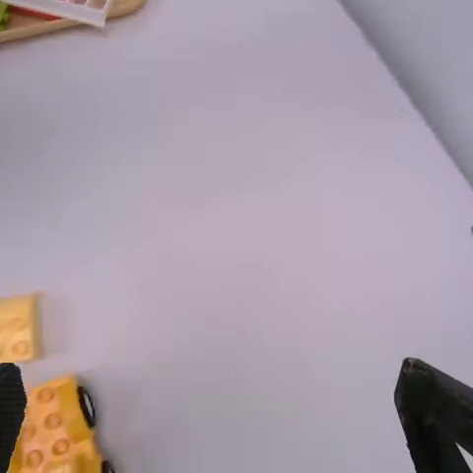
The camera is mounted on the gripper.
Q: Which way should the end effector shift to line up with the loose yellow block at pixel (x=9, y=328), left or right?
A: left
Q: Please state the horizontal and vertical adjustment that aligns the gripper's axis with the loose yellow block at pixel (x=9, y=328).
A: left: 12.9 cm, down: 8.7 cm
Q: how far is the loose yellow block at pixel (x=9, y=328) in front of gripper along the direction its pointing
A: 12.8 cm
